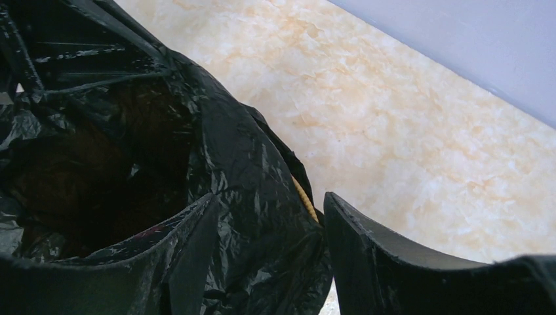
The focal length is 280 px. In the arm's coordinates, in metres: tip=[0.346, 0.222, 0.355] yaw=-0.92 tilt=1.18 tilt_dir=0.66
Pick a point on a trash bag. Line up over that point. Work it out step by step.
Trash bag: pixel (130, 136)
Spot straight below the gripper: (272, 205)
Offset right in the picture: about -0.122 m
Offset up in the picture: about 0.065 m
Picture right, in the arm's axes = (cos(yaw), sin(yaw)) = (cos(-0.92), sin(-0.92)) = (0.606, -0.796)
Picture up, in the arm's axes = (-sin(yaw), cos(yaw)) = (0.796, 0.606)
Move = offset right * picture right + offset up * picture up = -0.122 * (0.606, -0.796) + 0.065 * (0.796, 0.606) = (-0.022, 0.137) m
New position = tip + move = (0.346, 0.222) + (-0.022, 0.137) = (0.324, 0.359) m
Length of the move = sqrt((-0.022)^2 + 0.137^2) = 0.139 m
Lined up before the move (within 0.02 m)? 0.139 >= 0.02, so no
